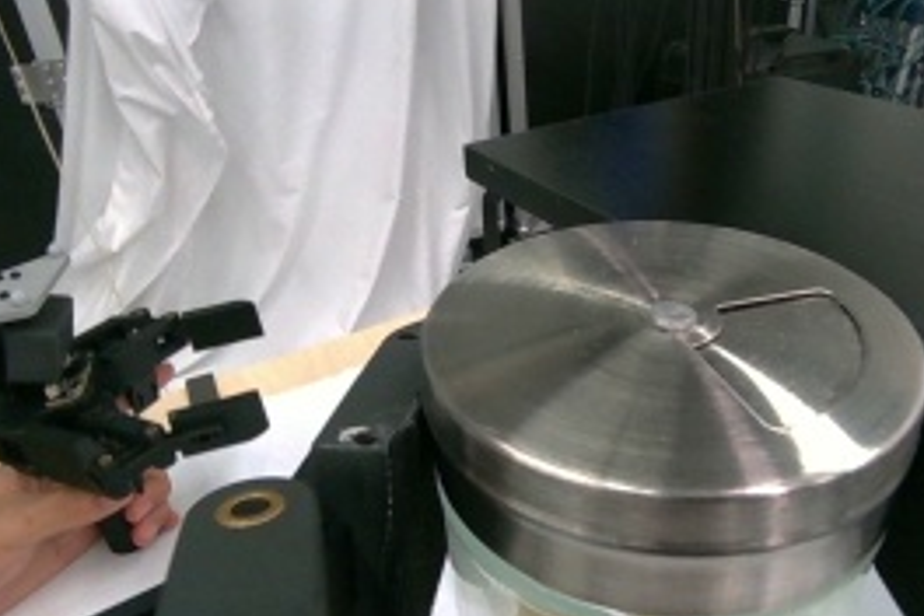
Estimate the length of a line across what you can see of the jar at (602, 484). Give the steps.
Actual span ~ 4.2 cm
Edge pixels: (442, 484), (894, 484)
Span in the image = 894 - 442 = 452 px
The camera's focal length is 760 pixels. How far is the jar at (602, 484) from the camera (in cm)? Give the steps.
Distance from the camera = focal length * actual span / span in the image = 760 * 4.2 / 452 = 7.1 cm
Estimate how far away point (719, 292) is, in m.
0.09
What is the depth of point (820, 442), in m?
0.07
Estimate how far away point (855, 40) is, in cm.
213.1
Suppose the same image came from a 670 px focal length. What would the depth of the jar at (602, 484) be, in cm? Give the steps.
Distance from the camera = focal length * actual span / span in the image = 670 * 4.2 / 452 = 6.2 cm
